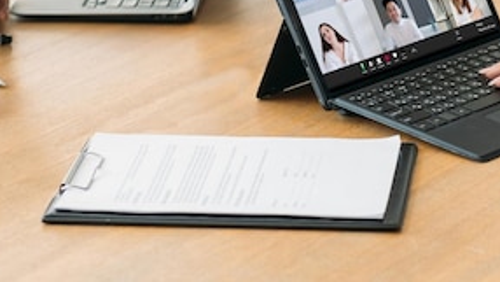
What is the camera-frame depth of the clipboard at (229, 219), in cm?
134.0
